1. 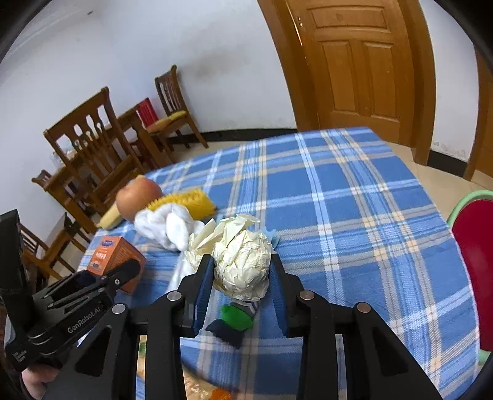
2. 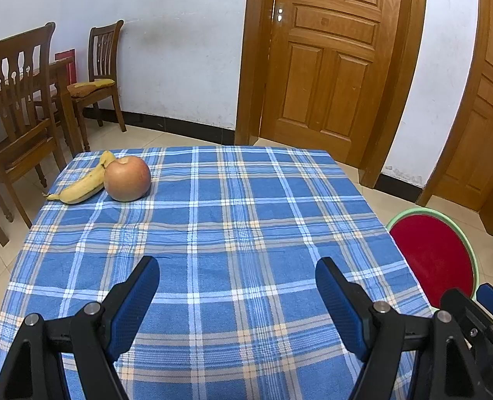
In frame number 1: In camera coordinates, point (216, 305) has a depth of 149 mm.
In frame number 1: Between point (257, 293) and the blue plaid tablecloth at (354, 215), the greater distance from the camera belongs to the blue plaid tablecloth at (354, 215).
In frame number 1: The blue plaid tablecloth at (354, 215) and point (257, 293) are 123 mm apart.
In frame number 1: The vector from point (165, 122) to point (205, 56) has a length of 660 mm.
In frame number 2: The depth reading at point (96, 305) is 67 mm.
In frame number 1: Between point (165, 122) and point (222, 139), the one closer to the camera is point (165, 122).
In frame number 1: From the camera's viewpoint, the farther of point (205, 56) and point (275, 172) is point (205, 56).
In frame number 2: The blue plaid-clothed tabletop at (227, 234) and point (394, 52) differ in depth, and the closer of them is the blue plaid-clothed tabletop at (227, 234).
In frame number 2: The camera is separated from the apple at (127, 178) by 294 mm.
